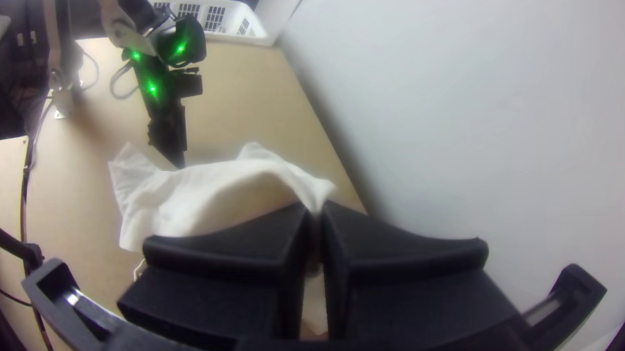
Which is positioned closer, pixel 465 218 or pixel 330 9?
pixel 465 218

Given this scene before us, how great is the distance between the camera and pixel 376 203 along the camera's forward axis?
0.753 metres

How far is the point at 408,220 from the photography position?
2.176 ft

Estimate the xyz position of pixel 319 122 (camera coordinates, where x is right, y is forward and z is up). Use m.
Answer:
(0.019, 0.670, 0.150)

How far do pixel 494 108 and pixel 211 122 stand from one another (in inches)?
25.91

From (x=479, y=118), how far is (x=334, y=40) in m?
0.618

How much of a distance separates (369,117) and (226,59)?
0.483m

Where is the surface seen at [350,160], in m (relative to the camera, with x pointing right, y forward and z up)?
(0.134, 0.826, 0.050)

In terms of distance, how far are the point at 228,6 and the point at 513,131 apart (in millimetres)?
1172

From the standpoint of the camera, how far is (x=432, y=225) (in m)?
0.602

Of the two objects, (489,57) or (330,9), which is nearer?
(489,57)

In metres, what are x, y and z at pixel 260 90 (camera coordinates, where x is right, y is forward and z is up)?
(-0.145, 0.620, 0.234)

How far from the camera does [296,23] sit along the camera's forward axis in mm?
991

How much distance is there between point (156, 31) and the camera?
21.3 centimetres

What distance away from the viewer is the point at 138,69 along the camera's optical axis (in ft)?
0.820

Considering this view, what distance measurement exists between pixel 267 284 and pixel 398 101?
0.692 meters

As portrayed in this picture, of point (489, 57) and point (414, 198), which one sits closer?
point (489, 57)

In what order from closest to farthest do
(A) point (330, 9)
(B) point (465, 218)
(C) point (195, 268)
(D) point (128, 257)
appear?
(C) point (195, 268) < (D) point (128, 257) < (B) point (465, 218) < (A) point (330, 9)

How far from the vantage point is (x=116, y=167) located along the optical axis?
0.303 m

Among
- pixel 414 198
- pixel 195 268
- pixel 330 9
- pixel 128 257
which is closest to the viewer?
pixel 195 268

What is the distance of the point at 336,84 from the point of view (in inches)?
32.77

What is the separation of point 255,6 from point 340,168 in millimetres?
1504

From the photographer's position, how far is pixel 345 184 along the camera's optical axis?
59.8cm
